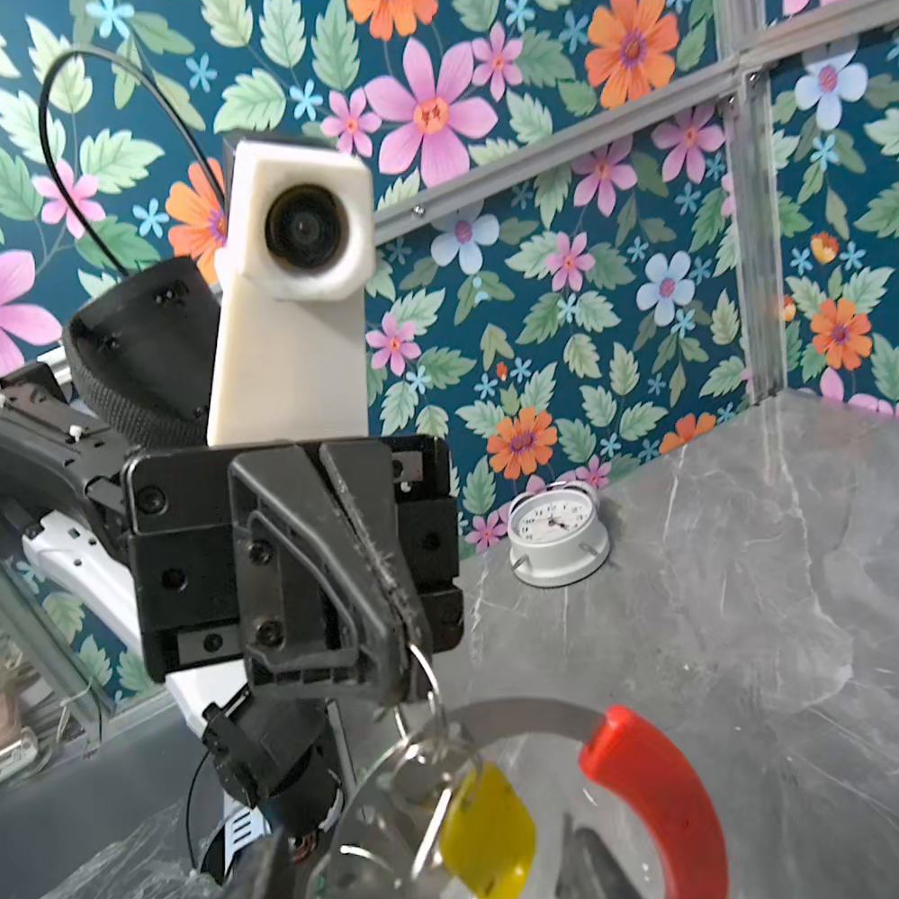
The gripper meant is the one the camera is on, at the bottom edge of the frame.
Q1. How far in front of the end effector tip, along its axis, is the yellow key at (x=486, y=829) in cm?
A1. 1.6

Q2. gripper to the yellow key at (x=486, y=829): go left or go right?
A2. right

